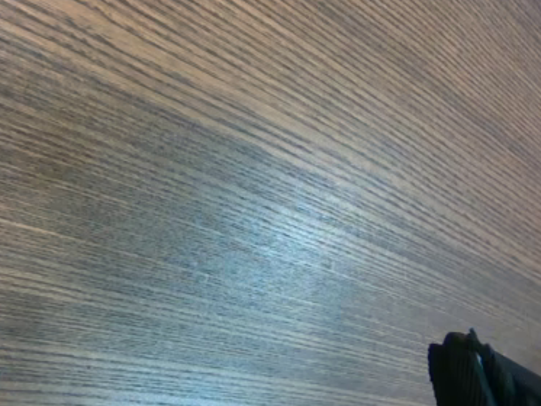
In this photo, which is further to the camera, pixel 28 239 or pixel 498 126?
pixel 498 126

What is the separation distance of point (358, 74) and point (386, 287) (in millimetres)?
93

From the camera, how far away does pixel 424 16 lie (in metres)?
0.192

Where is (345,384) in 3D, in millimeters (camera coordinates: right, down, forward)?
(32, 80, 215)

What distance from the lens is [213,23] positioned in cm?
14.1

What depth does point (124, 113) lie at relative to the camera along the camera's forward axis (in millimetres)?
131

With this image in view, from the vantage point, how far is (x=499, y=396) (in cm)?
8.1

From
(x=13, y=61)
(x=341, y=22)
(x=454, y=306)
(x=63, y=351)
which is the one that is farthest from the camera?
(x=454, y=306)

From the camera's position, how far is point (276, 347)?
0.610 ft

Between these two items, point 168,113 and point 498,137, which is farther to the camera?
point 498,137

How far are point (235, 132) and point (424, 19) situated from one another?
0.094 meters

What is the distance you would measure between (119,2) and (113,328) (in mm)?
98

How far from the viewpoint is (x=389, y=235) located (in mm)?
209

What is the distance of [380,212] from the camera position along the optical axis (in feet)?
0.664

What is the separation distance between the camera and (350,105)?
7.09 inches

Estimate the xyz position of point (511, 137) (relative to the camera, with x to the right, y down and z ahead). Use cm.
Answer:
(11.4, -3.2, 24.3)

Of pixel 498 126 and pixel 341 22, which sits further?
pixel 498 126

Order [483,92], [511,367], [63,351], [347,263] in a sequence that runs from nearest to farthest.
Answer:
[511,367], [63,351], [347,263], [483,92]

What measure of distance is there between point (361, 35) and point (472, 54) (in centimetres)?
6.4

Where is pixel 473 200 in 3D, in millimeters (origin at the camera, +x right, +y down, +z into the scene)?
(95, -1, 238)

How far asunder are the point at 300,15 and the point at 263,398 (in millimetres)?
143

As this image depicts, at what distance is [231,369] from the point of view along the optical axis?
175mm
